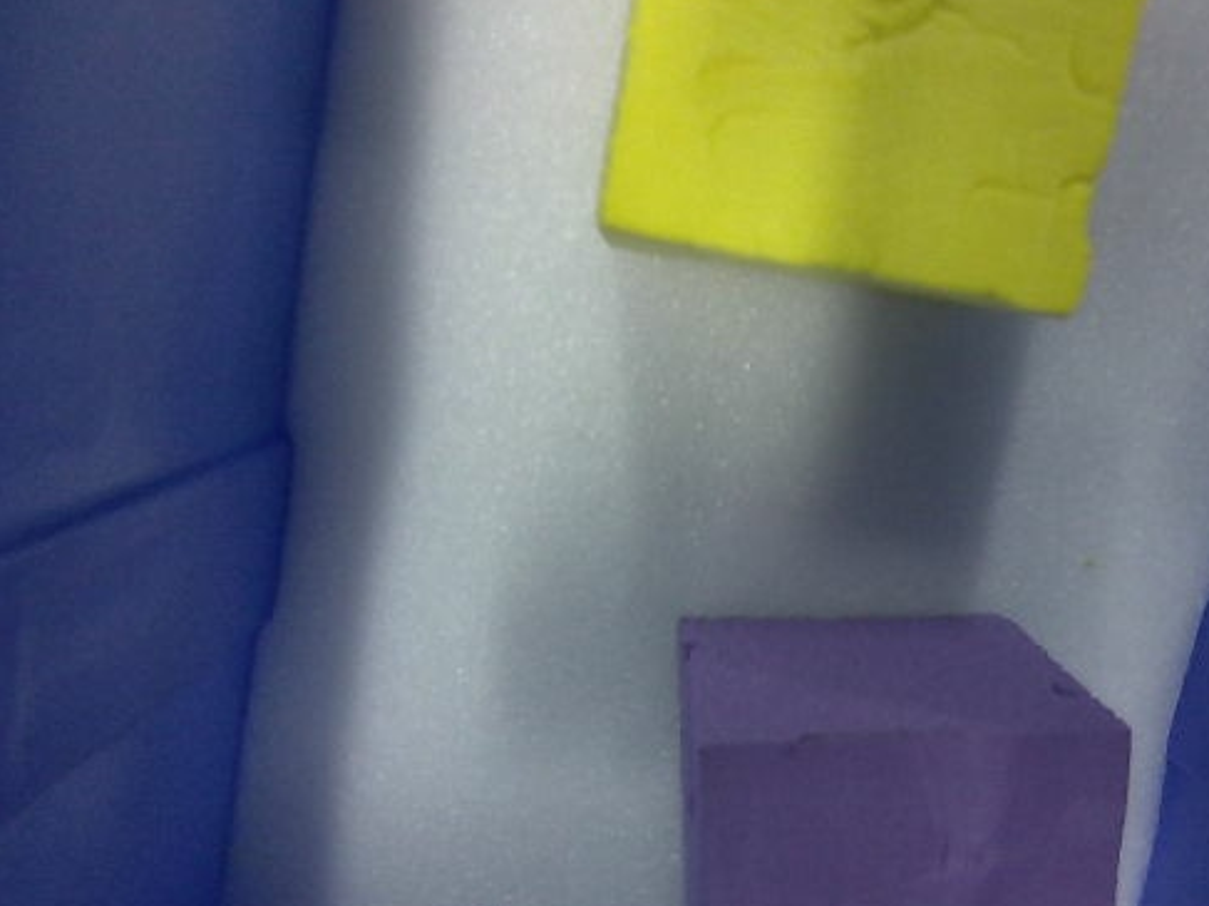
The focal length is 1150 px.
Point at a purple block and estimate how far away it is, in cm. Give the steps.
Position in the image: (907, 785)
Opposite edges: (689, 873), (1116, 866)
Apparent size = sqrt((1116 - 689)^2 + (873 - 866)^2) = 427 px
Real size ≈ 5.9 cm
Depth = focal length * real size / apparent size = 1150 * 5.9 / 427 = 15.9 cm
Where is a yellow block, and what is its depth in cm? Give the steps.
Position in the image: (885, 105)
Opposite edges: (629, 38), (1113, 124)
Apparent size = sqrt((1113 - 629)^2 + (124 - 38)^2) = 492 px
Real size ≈ 5.9 cm
Depth = focal length * real size / apparent size = 1150 * 5.9 / 492 = 13.8 cm
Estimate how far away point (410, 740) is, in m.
0.207
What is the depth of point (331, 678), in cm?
20.4
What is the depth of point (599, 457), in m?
0.202
